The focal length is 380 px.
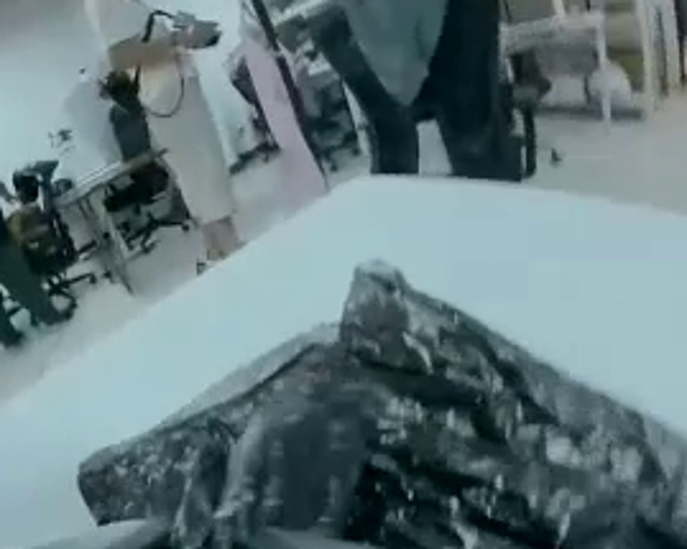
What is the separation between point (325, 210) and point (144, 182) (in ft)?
9.624

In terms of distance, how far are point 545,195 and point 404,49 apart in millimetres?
709

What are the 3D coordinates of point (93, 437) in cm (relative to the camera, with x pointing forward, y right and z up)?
(24.9, -20.1, -13.5)

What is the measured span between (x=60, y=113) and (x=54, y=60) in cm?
55.6

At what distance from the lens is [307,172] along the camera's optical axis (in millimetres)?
2002

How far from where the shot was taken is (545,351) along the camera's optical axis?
0.802 ft

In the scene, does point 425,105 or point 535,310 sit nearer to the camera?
point 535,310

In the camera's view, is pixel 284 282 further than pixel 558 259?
Yes

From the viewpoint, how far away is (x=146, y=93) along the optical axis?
1.587 metres

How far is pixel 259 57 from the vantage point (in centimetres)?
167.4

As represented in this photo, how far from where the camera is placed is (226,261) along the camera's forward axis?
17.66 inches

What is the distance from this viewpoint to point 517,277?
1.023ft

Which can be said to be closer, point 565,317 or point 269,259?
point 565,317

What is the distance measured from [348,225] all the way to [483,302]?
0.661 feet

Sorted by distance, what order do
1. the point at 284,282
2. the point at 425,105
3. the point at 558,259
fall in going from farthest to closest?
the point at 425,105 → the point at 284,282 → the point at 558,259

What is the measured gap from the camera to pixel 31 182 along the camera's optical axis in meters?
2.109

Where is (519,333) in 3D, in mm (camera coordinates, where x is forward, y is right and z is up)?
(263, 119, -36)

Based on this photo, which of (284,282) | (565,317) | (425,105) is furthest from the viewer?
(425,105)

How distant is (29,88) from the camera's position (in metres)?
2.568

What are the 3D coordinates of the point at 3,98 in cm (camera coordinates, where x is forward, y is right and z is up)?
(241.3, -280.7, 174.2)

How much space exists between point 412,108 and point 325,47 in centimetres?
30.7

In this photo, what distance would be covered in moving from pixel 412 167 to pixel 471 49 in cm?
37.5

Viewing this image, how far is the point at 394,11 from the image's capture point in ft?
2.934
